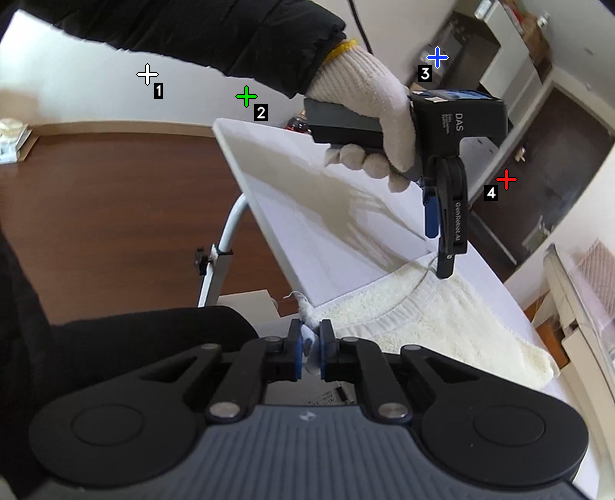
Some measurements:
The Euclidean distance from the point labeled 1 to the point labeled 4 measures 11.7 ft.
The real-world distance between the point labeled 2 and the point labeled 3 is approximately 4.9 ft.
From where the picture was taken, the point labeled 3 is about 5.4 ft away.
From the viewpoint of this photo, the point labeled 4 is 8.8 ft away.
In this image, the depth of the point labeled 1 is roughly 3.7 ft.
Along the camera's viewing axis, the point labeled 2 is 5.0 ft out.
